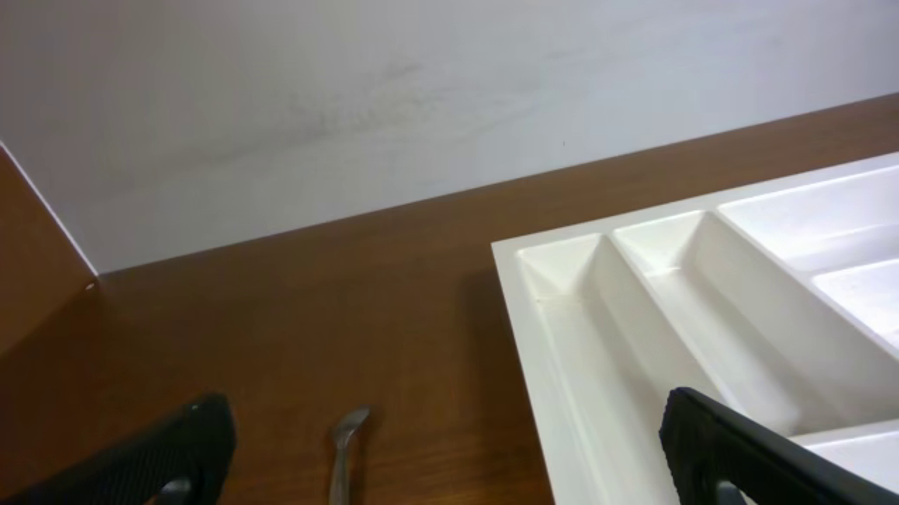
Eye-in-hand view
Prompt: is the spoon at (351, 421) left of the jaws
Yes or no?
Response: yes

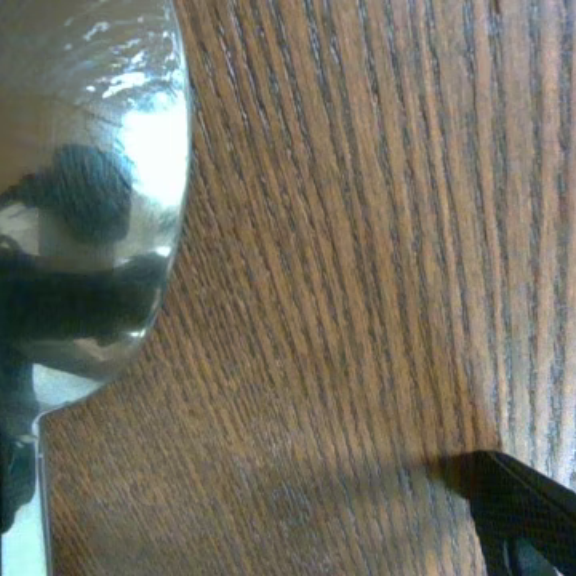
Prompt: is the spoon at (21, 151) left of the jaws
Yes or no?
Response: yes

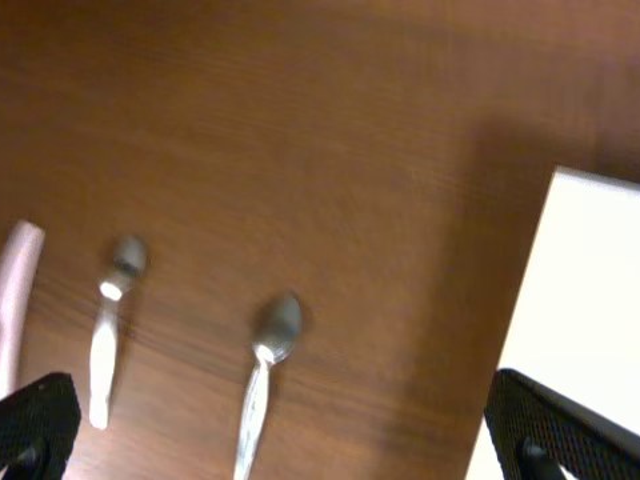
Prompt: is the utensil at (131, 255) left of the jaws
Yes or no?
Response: yes

